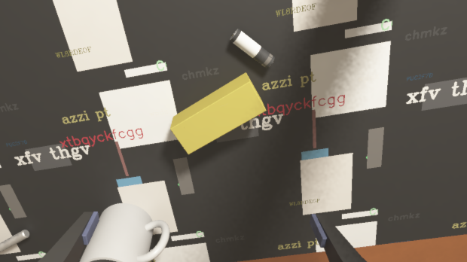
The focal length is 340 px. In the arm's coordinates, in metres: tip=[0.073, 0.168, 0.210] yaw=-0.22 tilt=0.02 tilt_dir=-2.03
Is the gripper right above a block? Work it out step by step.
Block: pixel (217, 114)
Spot straight below the gripper: (206, 86)
Gap right in the image ≈ 0.011 m
Gap up in the image ≈ -0.019 m
Image right, in the arm's axes = (cos(yaw), sin(yaw)) = (cos(-0.22), sin(-0.22)) = (0.976, -0.218)
Image up, in the arm's axes = (-sin(yaw), cos(yaw)) = (0.218, 0.976)
Move = gap right × image right + gap up × image up = 0.011 × (0.976, -0.218) + (-0.019) × (0.218, 0.976) = (0.007, -0.021) m
New position = tip + move = (0.073, 0.168) + (0.007, -0.021) = (0.080, 0.147) m
Length of the move = √(0.007² + (-0.021)²) = 0.022 m
Lined up (within 0.02 m)? 0.022 ≥ 0.02, so no
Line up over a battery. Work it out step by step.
Battery: pixel (251, 48)
Spot straight below the gripper: (206, 86)
Gap right in the image ≈ 0.047 m
Gap up in the image ≈ 0.043 m
Image right, in the arm's axes = (cos(yaw), sin(yaw)) = (cos(-0.22), sin(-0.22)) = (0.976, -0.218)
Image up, in the arm's axes = (-sin(yaw), cos(yaw)) = (0.218, 0.976)
Move = gap right × image right + gap up × image up = 0.047 × (0.976, -0.218) + 0.043 × (0.218, 0.976) = (0.055, 0.032) m
New position = tip + move = (0.073, 0.168) + (0.055, 0.032) = (0.128, 0.200) m
Length of the move = √(0.055² + 0.032²) = 0.064 m
Lined up before moving (within 0.02 m)? 0.064 ≥ 0.02, so no
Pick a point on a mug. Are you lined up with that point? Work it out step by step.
Mug: pixel (123, 245)
Spot straight below the gripper: (206, 86)
Gap right in the image ≈ -0.095 m
Gap up in the image ≈ -0.166 m
Image right, in the arm's axes = (cos(yaw), sin(yaw)) = (cos(-0.22), sin(-0.22)) = (0.976, -0.218)
Image up, in the arm's axes = (-sin(yaw), cos(yaw)) = (0.218, 0.976)
Move = gap right × image right + gap up × image up = -0.095 × (0.976, -0.218) + (-0.166) × (0.218, 0.976) = (-0.129, -0.141) m
New position = tip + move = (0.073, 0.168) + (-0.129, -0.141) = (-0.056, 0.027) m
Length of the move = √((-0.129)² + (-0.141)²) = 0.191 m
Lined up (within 0.02 m)? 0.191 ≥ 0.02, so no
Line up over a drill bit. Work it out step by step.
Drill bit: pixel (0, 248)
Spot straight below the gripper: (206, 86)
Gap right in the image ≈ -0.295 m
Gap up in the image ≈ -0.235 m
Image right, in the arm's axes = (cos(yaw), sin(yaw)) = (cos(-0.22), sin(-0.22)) = (0.976, -0.218)
Image up, in the arm's axes = (-sin(yaw), cos(yaw)) = (0.218, 0.976)
Move = gap right × image right + gap up × image up = -0.295 × (0.976, -0.218) + (-0.235) × (0.218, 0.976) = (-0.339, -0.165) m
New position = tip + move = (0.073, 0.168) + (-0.339, -0.165) = (-0.266, 0.003) m
Length of the move = √((-0.339)² + (-0.165)²) = 0.377 m
Lined up before moving (within 0.02 m)? 0.377 ≥ 0.02, so no
